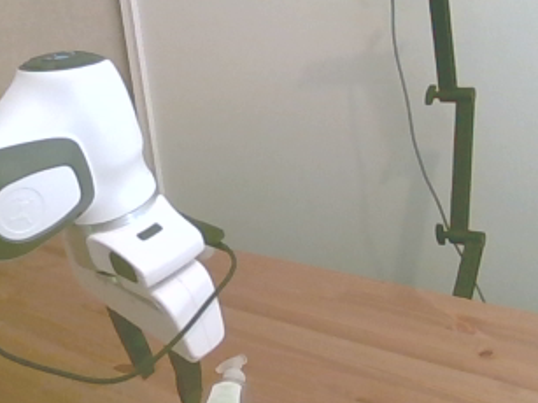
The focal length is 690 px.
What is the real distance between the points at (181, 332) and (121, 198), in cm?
11.5
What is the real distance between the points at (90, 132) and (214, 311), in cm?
17.6
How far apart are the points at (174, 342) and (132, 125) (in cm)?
18.4
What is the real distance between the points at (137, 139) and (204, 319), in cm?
15.4
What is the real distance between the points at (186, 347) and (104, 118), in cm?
19.6
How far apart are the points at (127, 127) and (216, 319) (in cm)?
17.2
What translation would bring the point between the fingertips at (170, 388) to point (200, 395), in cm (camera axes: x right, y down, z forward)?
2.9, -0.4, -3.0
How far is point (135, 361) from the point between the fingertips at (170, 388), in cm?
4.3
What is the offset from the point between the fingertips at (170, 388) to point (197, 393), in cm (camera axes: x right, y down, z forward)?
2.5, -0.8, -3.5
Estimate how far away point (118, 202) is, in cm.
55.5
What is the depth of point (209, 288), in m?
0.557
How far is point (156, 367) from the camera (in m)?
0.708
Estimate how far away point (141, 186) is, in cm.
56.7
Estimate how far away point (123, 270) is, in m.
0.554
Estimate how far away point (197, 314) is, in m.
0.550
